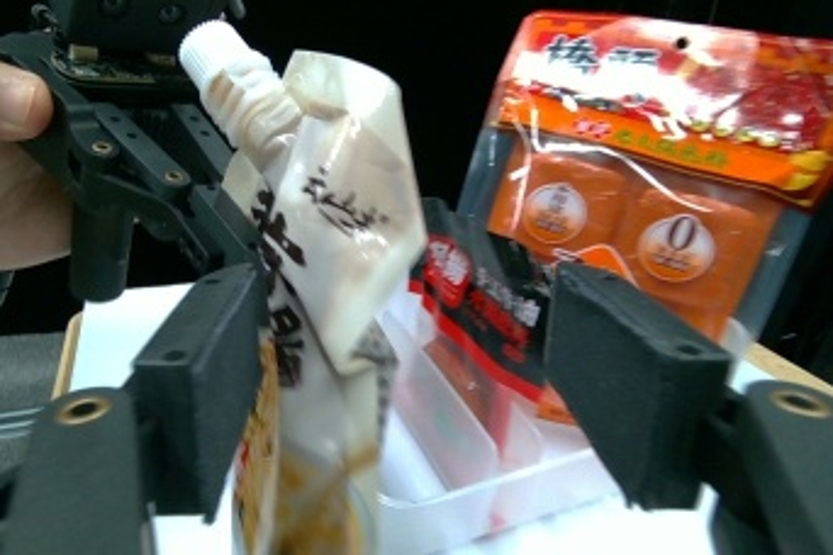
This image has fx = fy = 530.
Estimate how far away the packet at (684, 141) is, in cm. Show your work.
Actual size ≈ 18.9 cm
Endpoints: (508, 57), (818, 205)
Size in the image = √((818 − 508)² + (205 − 57)²) = 344 px
Depth = focal length × actual size ÷ size in the image = 530 × 18.9 ÷ 344 = 29.1 cm
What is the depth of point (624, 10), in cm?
127.1
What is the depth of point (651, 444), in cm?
7.2
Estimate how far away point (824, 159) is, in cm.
27.7
